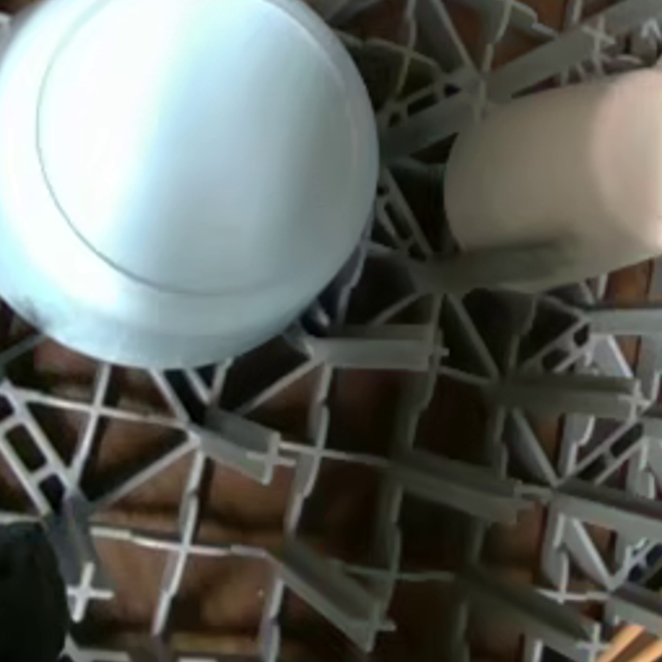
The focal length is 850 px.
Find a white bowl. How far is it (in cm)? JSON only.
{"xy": [162, 157], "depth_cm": 20.4}
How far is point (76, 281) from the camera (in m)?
0.199
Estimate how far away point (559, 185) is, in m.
0.272
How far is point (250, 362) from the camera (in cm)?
30.4
